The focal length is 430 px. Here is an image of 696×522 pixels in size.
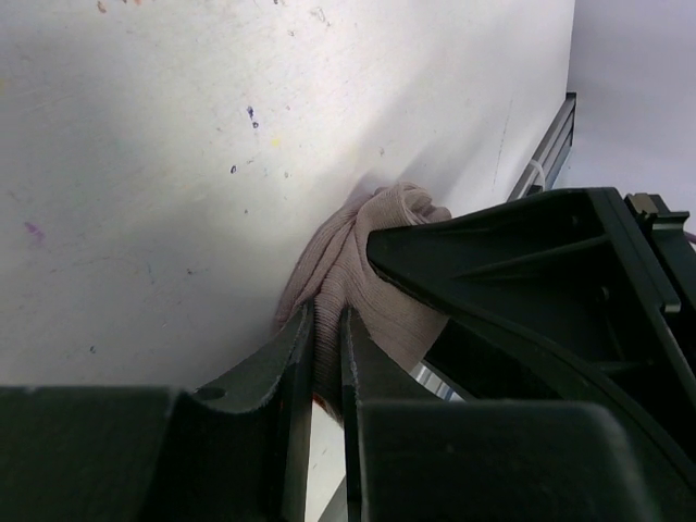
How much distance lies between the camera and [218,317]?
0.126 metres

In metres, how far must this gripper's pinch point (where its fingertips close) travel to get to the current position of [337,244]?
0.026

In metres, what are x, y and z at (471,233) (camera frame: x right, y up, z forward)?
(0.046, 0.011, 0.156)

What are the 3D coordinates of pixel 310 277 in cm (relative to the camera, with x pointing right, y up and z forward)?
(-1.3, -0.5, 15.2)

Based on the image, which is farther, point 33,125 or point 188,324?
point 188,324

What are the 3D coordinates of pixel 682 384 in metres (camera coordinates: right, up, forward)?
(0.079, -0.028, 0.099)

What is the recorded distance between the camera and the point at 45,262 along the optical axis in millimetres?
85

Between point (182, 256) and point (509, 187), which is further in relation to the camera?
point (509, 187)

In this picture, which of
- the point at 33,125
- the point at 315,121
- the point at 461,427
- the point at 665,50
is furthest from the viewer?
the point at 665,50

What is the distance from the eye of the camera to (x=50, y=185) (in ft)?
0.271

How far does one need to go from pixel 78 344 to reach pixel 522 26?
34.3cm

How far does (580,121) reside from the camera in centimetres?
55.3

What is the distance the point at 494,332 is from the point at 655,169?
560 mm

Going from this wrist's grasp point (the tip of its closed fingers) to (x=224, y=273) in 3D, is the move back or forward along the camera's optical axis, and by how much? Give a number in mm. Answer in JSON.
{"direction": "back", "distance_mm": 25}

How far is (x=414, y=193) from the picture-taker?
0.170m

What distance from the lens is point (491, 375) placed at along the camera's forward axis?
16.3cm

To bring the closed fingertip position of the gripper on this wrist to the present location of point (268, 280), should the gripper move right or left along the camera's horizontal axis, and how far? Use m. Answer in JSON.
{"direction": "left", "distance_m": 0.020}

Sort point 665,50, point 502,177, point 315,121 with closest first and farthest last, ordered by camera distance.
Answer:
point 315,121 < point 502,177 < point 665,50

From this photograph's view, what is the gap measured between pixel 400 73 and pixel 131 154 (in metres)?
0.127

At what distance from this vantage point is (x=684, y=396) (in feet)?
0.321

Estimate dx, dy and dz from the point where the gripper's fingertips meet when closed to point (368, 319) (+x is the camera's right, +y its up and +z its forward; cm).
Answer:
(1.3, -0.2, 0.0)

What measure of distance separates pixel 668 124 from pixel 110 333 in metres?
0.623

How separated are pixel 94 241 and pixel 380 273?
9.1 cm

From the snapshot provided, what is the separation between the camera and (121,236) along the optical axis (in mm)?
97

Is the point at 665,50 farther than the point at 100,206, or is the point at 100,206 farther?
the point at 665,50

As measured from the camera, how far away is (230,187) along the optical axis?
11.9cm

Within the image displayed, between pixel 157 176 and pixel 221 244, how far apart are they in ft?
0.088
